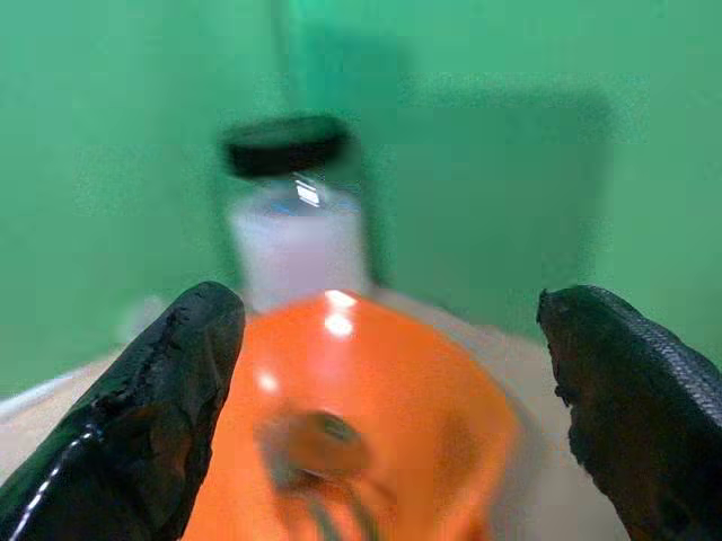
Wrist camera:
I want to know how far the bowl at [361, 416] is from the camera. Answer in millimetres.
The bowl at [361, 416] is at a depth of 280mm.
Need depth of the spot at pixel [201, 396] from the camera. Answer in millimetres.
From where the picture was taken, the spot at pixel [201, 396] is about 77mm away.
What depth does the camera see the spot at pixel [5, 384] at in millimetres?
The range from the camera to the spot at pixel [5, 384] is 340mm.
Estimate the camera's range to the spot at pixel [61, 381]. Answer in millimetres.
The spot at pixel [61, 381] appears at a camera distance of 358mm.
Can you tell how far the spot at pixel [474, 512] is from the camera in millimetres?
Looking through the camera, the spot at pixel [474, 512] is about 194mm away.
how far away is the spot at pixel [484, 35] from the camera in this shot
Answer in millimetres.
The range from the camera to the spot at pixel [484, 35] is 281mm.
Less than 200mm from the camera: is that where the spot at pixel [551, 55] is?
no
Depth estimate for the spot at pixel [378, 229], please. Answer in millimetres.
The camera sees the spot at pixel [378, 229] at a depth of 402mm.
